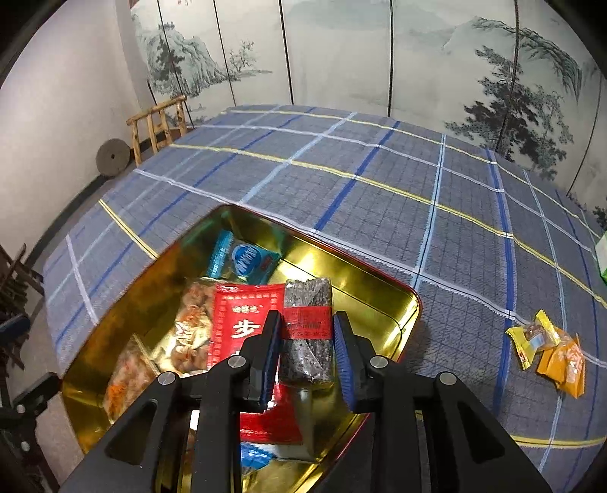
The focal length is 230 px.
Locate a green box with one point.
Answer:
(601, 258)

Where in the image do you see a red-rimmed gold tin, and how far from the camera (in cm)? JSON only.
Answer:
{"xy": [379, 292], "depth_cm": 14.9}

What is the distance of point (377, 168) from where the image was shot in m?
0.296

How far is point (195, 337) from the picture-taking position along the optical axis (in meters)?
0.146

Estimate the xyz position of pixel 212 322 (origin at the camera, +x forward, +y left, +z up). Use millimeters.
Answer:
(145, 62, -44)

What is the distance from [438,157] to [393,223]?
0.676 feet

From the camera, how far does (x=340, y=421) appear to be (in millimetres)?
124

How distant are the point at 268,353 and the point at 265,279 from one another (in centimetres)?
11.2

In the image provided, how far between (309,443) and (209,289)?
133mm

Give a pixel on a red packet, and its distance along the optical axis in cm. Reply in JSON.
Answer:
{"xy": [243, 322], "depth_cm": 14.3}

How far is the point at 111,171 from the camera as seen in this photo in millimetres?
1973

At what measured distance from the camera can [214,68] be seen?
1048 mm

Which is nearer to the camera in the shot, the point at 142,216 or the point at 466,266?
the point at 466,266

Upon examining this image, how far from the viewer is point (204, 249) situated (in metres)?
0.191

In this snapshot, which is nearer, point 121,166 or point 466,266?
point 466,266

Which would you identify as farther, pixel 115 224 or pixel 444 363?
pixel 115 224

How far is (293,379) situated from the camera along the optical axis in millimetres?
88

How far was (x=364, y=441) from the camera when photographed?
11.3cm

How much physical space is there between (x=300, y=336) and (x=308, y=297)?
0.067 feet

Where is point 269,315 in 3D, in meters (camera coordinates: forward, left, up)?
(0.106, 0.016, -0.027)

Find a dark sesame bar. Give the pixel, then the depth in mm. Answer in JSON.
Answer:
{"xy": [307, 300], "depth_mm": 109}
